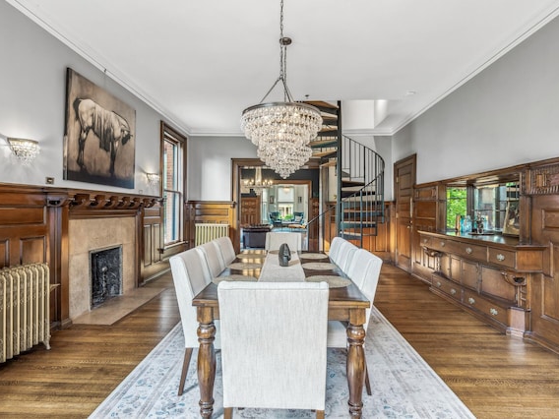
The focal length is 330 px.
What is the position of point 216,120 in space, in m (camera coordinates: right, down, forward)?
(-1.22, -1.72, 6.33)

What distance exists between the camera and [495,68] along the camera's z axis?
11.9ft

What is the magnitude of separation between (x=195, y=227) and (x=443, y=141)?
16.6 feet

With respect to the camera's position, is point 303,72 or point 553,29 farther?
point 303,72

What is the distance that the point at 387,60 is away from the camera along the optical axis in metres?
3.81

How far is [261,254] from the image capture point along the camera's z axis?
3.59 metres

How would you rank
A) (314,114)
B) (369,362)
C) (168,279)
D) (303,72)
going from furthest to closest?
(168,279) → (303,72) → (314,114) → (369,362)

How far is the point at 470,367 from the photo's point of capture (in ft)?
8.16

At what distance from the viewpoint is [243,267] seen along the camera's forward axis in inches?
112

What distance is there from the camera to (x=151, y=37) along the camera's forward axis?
131 inches

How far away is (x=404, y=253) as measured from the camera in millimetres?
6210

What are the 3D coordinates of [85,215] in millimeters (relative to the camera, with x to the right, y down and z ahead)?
(-2140, 71, 3616)

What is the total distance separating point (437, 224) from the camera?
190 inches

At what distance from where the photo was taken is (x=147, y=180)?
16.8 feet

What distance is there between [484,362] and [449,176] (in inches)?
109

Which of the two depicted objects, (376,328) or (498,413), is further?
(376,328)

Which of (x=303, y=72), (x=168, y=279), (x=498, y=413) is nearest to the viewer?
(x=498, y=413)

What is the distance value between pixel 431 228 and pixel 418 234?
61cm

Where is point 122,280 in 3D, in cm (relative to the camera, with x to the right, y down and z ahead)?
(-216, 98, 453)

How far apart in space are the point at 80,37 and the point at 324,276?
11.0 ft

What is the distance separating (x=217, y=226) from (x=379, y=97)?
13.5 ft

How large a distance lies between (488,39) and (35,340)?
499cm

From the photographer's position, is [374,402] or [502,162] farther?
[502,162]
